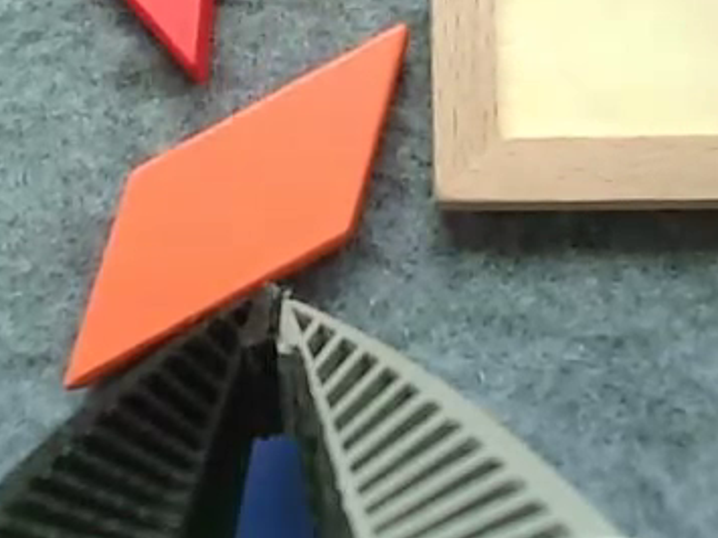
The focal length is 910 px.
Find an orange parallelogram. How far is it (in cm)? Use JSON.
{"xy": [239, 205], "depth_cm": 13.8}
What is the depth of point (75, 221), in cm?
14.9
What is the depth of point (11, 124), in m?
0.153
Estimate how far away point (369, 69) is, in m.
0.141
